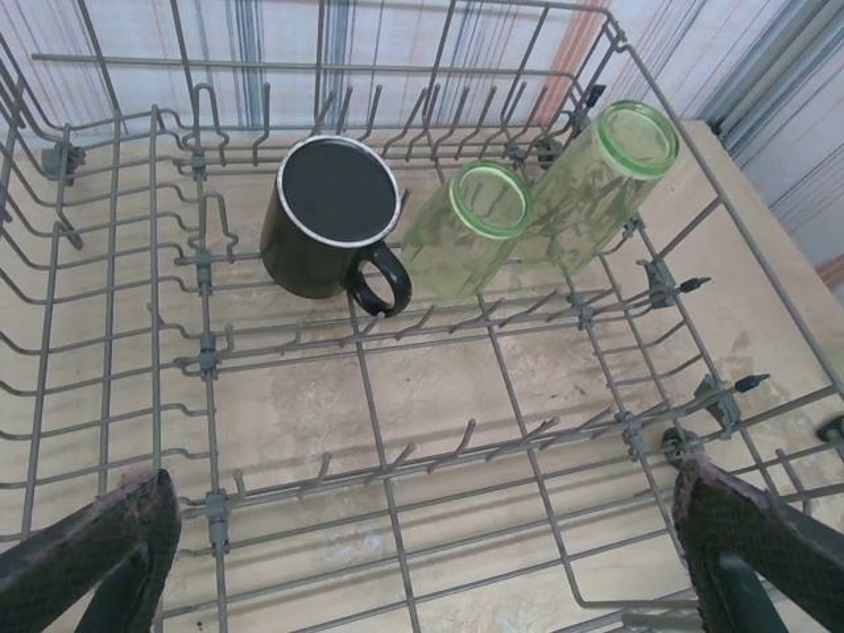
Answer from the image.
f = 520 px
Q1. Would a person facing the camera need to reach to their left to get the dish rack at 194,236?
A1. No.

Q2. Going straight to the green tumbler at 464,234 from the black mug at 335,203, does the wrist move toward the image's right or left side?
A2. Right.

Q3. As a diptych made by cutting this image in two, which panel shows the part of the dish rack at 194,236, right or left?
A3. Left.

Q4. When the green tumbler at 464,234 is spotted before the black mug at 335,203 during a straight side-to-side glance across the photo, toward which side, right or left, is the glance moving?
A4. Left.

